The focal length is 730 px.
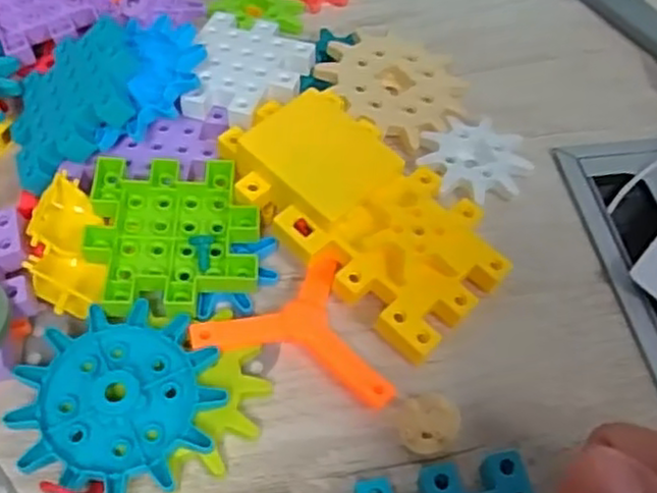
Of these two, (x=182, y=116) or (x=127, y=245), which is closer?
(x=127, y=245)

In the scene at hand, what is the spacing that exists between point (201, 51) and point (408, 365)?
16.6 centimetres

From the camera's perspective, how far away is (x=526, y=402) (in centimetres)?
28.8

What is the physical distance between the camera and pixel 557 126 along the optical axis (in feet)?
1.200

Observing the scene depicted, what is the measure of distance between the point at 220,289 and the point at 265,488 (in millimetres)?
79

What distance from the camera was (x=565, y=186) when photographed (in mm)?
346

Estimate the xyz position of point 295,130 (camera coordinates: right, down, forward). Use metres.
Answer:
(-0.014, -0.051, 0.324)

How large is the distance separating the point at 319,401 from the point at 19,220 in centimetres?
14.3

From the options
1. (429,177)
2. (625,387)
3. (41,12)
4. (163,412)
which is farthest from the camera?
(41,12)

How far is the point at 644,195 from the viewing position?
0.345 m

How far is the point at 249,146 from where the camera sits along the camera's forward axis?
12.39 inches

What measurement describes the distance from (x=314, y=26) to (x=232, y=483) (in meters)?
0.252

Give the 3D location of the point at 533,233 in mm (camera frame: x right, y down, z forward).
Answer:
(91, -6, 331)

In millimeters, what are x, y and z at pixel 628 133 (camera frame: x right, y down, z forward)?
(146, -55, 367)

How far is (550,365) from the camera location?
299 mm

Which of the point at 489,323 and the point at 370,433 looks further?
the point at 489,323

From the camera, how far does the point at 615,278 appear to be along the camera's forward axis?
31.7cm

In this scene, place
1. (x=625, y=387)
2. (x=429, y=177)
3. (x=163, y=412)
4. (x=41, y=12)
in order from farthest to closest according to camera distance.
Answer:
(x=41, y=12) > (x=429, y=177) > (x=625, y=387) > (x=163, y=412)

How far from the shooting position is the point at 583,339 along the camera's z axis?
30.6cm

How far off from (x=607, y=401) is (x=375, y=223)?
0.113 meters

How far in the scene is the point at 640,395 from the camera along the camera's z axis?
29.1 cm

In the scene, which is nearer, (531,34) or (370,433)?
(370,433)

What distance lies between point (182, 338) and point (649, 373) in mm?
184
